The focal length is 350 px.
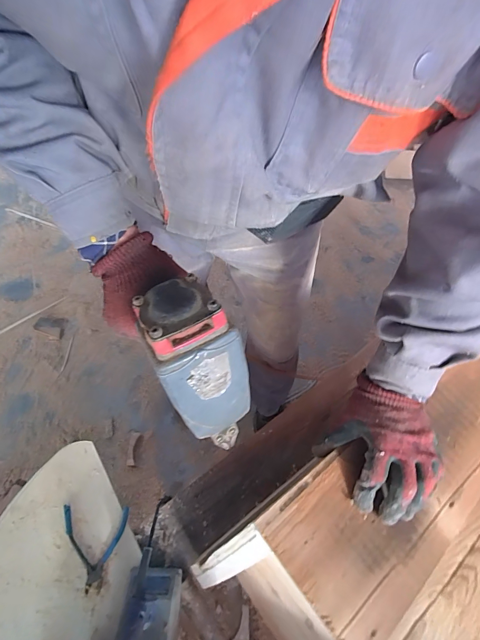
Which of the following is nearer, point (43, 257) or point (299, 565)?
point (299, 565)

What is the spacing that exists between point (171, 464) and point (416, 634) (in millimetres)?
849

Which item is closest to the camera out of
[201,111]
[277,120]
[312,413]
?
[201,111]

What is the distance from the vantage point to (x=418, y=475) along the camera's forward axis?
1.268ft

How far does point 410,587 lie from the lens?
0.375 m

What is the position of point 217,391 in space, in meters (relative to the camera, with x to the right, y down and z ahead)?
(-0.020, 0.062, 0.299)

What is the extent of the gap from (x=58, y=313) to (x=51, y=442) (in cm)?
48.2

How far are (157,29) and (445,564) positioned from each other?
1.791ft

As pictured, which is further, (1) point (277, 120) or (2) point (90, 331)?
(2) point (90, 331)

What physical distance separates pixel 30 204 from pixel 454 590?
186.6 centimetres

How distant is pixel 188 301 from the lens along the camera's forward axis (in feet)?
0.888

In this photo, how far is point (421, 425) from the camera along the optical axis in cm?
41.2

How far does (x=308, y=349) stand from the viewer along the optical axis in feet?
4.428

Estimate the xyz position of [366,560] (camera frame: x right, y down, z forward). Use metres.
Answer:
(0.140, 0.265, 0.382)

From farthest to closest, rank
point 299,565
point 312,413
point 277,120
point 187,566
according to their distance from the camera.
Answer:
point 312,413 > point 187,566 > point 299,565 > point 277,120

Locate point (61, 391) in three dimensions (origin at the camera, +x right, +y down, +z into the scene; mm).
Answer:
(-621, 251, 1207)

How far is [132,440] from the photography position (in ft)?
3.802

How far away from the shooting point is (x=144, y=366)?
1278 mm

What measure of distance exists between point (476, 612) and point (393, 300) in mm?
345

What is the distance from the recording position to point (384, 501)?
1.288 feet

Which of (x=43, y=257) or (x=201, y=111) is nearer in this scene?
(x=201, y=111)

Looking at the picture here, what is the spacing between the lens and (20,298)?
1.352 meters
